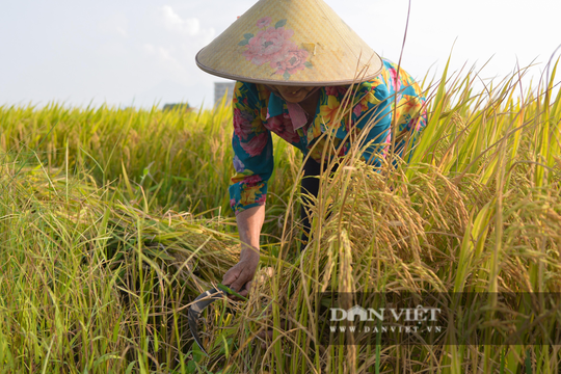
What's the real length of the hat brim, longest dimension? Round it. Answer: roughly 39 centimeters
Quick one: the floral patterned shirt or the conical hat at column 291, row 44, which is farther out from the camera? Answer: the floral patterned shirt
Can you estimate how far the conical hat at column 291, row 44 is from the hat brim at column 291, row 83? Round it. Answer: roughly 11 centimeters
